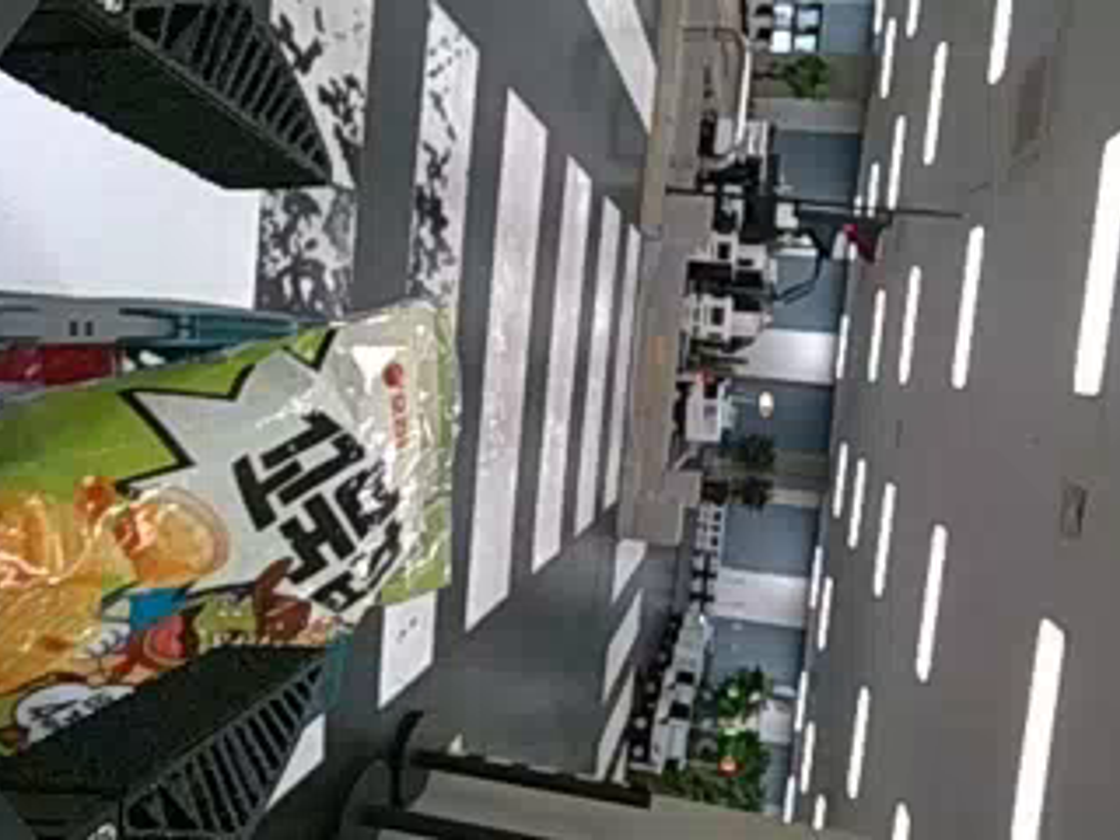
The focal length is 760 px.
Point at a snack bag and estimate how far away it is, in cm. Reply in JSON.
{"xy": [218, 491], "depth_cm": 27.6}
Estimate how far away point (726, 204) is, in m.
8.699
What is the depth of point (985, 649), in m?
4.778
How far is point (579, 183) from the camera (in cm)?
418.9
